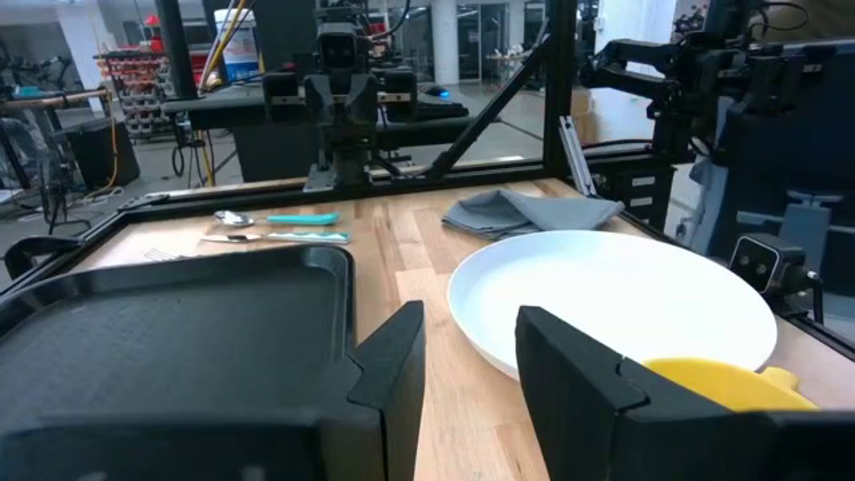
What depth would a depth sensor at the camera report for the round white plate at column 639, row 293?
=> 392 mm
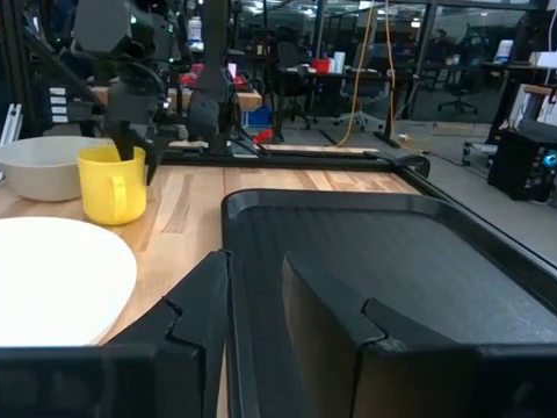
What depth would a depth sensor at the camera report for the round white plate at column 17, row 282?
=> 373 mm
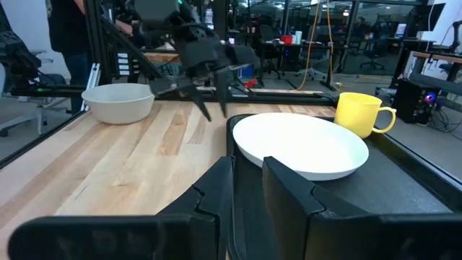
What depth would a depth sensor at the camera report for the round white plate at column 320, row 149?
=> 466 mm
